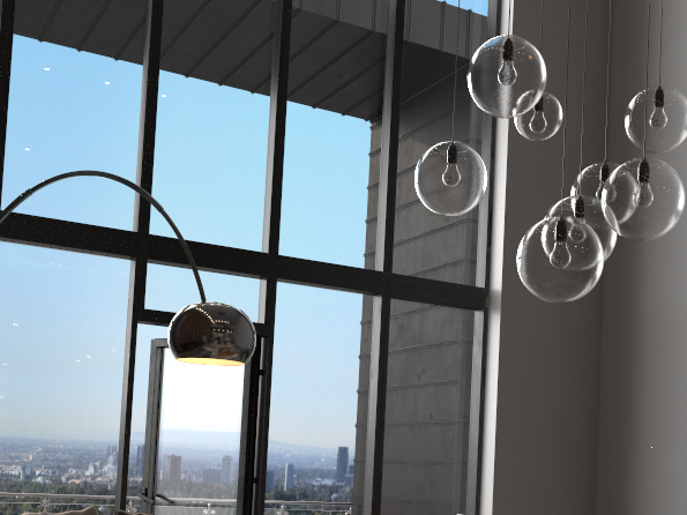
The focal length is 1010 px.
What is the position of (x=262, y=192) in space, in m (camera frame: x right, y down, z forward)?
(-0.53, -0.42, 6.93)

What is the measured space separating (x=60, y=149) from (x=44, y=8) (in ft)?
2.76

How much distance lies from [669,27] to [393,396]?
3.39m

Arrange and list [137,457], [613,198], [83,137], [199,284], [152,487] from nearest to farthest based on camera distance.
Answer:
[613,198] → [199,284] → [83,137] → [152,487] → [137,457]

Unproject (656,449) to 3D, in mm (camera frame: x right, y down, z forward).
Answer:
(2224, 1351, 6951)

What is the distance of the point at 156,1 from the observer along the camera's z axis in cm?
671

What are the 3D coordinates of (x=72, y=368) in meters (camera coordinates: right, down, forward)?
(-1.63, 0.68, 6.18)

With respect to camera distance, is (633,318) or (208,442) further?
(633,318)

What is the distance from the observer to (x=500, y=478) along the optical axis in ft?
23.2

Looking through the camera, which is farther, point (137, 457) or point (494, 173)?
point (137, 457)

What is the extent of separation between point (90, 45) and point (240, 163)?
113 centimetres

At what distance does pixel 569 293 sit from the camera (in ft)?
8.88

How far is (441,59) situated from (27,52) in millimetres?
2937

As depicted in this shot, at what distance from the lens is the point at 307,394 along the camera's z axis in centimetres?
682

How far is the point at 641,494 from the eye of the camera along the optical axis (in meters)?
7.01

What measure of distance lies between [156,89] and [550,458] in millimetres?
3731

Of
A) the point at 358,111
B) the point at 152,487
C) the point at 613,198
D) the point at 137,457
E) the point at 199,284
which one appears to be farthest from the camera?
the point at 137,457

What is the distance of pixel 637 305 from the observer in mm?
7389

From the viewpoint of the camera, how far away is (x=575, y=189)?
3.59 metres

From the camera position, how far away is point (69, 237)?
20.4 feet

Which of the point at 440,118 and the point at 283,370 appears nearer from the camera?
the point at 283,370

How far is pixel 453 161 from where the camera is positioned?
3.25 meters

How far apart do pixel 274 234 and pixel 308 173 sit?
1.85 feet
